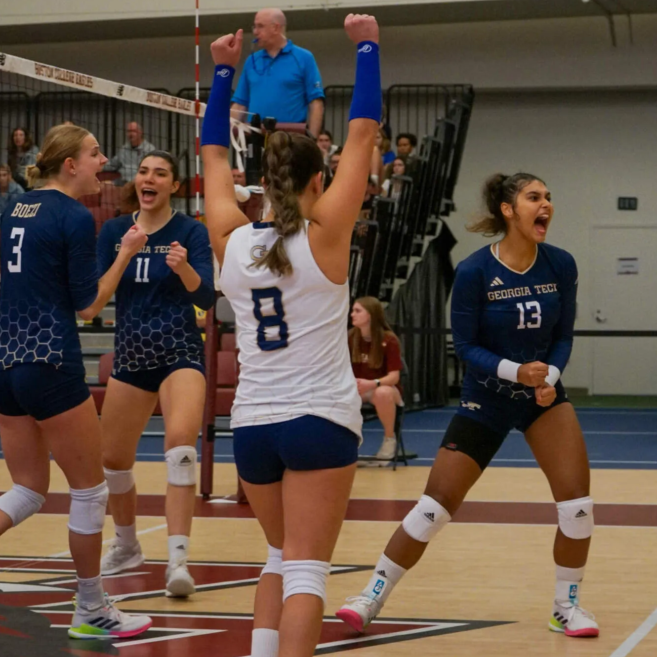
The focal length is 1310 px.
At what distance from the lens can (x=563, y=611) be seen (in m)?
4.92

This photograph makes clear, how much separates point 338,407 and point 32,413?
5.18 feet

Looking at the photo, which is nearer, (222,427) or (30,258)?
(30,258)

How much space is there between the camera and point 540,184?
4.89 meters

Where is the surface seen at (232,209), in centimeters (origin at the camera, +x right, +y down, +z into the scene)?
(-26, -32, 349)

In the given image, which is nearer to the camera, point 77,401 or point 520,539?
point 77,401

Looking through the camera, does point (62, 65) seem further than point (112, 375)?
Yes

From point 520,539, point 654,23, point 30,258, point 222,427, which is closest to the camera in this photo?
point 30,258

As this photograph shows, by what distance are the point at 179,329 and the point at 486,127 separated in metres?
13.0

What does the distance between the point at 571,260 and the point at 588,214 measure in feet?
43.0

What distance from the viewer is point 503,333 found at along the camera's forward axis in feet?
15.8

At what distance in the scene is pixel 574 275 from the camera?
4938mm

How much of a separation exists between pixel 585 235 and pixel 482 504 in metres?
10.0

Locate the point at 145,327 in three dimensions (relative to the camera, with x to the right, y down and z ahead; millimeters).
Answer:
(-780, -6, 5582)

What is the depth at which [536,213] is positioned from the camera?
15.7 feet

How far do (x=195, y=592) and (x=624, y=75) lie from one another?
12.8 metres

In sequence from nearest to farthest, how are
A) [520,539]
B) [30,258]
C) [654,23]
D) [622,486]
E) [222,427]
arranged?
[30,258]
[520,539]
[622,486]
[222,427]
[654,23]

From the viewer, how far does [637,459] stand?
10702 mm

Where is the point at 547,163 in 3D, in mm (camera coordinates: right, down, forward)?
(2961, -2236, 17855)

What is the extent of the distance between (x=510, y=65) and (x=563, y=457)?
1306cm

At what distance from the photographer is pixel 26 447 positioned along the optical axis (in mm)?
4605

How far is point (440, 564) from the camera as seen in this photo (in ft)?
20.7

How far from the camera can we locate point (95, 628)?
4730 mm
